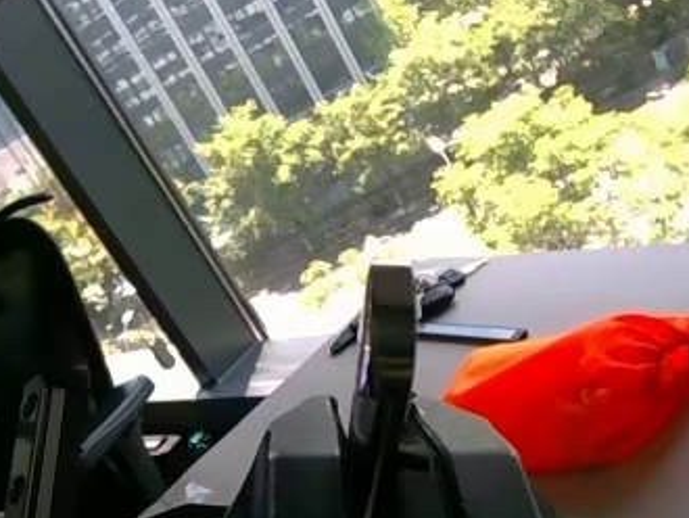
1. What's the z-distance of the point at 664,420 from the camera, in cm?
48.1cm
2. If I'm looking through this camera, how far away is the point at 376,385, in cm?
7.6cm
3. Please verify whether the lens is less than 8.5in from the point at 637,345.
no
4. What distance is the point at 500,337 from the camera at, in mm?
680mm
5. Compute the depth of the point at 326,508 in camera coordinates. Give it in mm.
69mm
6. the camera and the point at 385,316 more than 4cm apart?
yes
